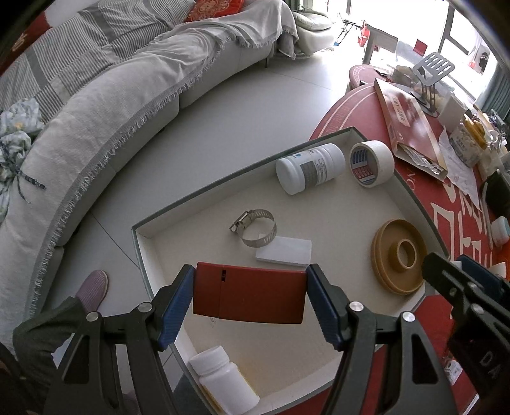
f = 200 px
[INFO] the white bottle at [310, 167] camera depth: 18.0 cm
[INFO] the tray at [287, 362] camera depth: 13.9 cm
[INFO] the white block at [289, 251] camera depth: 17.1 cm
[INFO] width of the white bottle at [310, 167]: 3.8 cm
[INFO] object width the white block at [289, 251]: 2.4 cm
